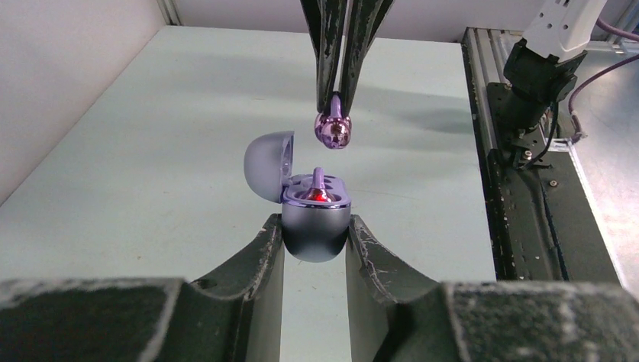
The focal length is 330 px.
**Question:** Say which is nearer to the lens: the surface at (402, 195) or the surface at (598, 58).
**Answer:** The nearer one is the surface at (402, 195).

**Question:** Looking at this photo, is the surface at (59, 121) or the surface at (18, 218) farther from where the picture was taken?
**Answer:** That's the surface at (59, 121).

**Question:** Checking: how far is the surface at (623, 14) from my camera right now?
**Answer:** Roughly 673 millimeters from the viewpoint.

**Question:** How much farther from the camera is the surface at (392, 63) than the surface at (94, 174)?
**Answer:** Something like 157 millimeters.

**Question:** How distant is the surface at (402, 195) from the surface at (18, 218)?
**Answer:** They're about 558 millimeters apart.

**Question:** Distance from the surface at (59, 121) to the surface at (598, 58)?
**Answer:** I'd say 1046 millimeters.

